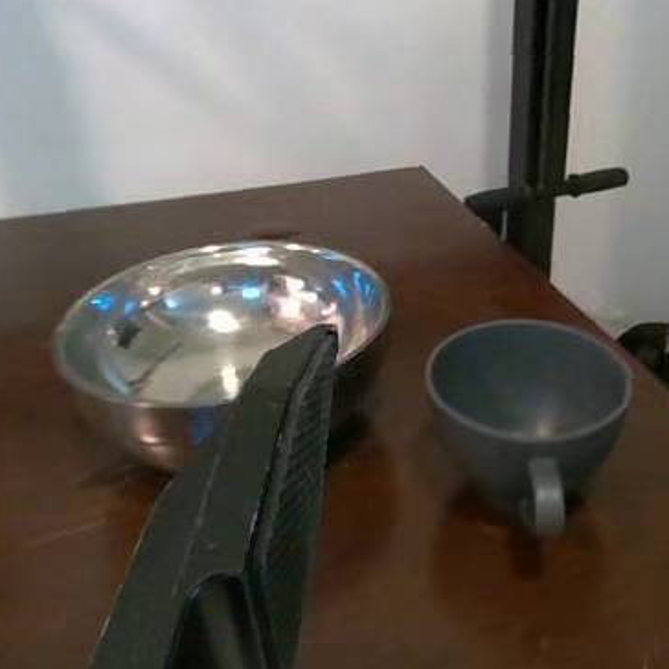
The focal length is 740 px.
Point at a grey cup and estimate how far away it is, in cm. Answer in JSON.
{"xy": [530, 408], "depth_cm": 36.7}
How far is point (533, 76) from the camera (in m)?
0.887
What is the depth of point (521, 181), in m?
0.951
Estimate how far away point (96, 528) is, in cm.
32.9
